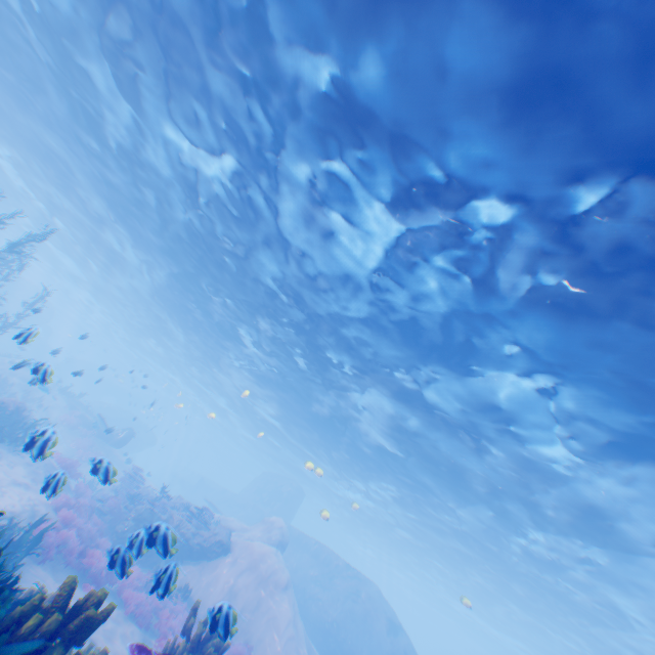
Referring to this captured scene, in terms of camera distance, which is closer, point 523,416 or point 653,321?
point 653,321

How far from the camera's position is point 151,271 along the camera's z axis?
24.6 m

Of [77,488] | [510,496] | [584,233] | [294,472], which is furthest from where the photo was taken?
[294,472]

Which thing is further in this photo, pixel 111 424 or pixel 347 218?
pixel 111 424

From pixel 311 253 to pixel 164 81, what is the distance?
7893 mm

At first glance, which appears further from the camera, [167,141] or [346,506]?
[346,506]

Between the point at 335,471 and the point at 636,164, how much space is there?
3323 centimetres

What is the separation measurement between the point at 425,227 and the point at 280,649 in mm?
17813

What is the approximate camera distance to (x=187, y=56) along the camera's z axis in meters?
10.4

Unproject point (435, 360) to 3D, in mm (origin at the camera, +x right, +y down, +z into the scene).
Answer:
(4513, 1390, 13688)

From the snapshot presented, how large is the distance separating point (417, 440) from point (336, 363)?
6.72 metres

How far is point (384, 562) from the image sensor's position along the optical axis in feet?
181

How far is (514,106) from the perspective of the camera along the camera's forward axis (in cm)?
690

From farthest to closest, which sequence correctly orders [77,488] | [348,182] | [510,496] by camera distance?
[510,496] > [77,488] > [348,182]

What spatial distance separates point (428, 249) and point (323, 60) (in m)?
5.76

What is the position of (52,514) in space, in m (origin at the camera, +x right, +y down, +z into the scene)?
(-10.02, 6.81, 11.95)

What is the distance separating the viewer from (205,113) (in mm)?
11586

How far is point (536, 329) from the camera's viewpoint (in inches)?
398

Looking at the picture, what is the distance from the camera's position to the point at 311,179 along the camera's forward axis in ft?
36.0

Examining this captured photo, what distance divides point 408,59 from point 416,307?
7.36 m

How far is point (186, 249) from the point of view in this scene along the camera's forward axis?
19.2 metres

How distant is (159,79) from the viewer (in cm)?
1170

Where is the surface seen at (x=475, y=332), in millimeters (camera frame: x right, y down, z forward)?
(5193, 162, 11500)
